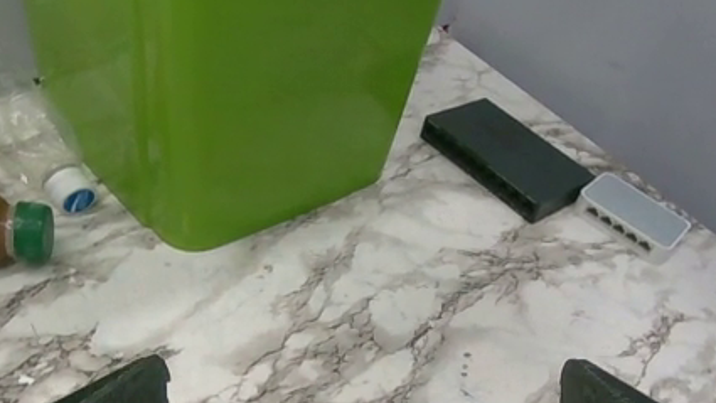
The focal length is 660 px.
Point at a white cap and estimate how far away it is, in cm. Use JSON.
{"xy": [71, 191], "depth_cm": 48.5}
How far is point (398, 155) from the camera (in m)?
0.664
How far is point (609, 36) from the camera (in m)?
0.763
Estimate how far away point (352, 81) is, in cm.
49.7
